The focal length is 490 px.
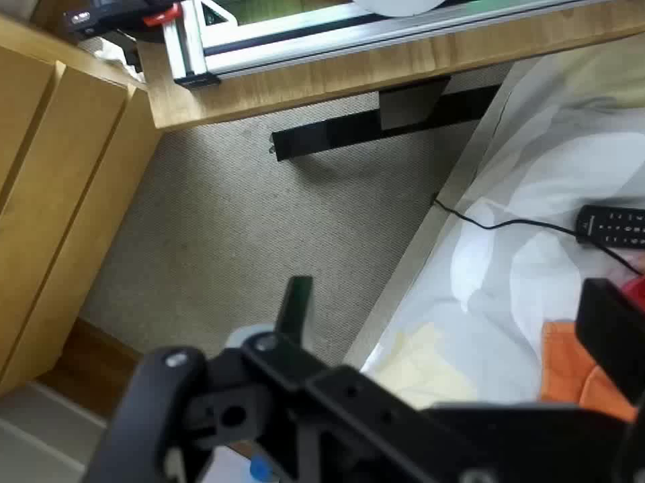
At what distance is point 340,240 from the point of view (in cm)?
136.3

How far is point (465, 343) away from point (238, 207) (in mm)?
879

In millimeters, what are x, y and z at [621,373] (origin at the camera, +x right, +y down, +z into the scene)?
(81, 36, 130)

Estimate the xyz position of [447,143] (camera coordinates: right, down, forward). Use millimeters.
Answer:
(330, -259, 1279)

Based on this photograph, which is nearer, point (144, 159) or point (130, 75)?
point (130, 75)

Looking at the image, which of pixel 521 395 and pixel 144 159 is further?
pixel 144 159

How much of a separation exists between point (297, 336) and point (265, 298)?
130.2 centimetres

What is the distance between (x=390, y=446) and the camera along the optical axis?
0.076m

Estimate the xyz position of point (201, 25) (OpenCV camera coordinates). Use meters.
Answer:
(-0.125, -0.225, 0.522)

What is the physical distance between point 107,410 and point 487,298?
1.217 m

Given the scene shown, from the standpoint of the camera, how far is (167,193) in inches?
54.98

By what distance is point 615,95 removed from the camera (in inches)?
23.81

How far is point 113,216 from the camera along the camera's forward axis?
4.411ft

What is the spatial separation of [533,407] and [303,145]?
117.4cm

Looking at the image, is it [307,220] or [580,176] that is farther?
[307,220]

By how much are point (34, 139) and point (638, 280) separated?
0.984 metres

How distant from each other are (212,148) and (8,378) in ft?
2.509

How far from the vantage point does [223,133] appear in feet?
4.438

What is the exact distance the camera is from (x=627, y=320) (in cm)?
12.7

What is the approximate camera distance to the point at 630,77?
0.598 meters

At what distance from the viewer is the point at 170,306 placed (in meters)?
1.440

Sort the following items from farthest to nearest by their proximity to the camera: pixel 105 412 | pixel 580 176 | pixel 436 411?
pixel 105 412 > pixel 580 176 > pixel 436 411

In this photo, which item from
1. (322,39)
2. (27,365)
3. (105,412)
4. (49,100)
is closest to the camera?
(322,39)
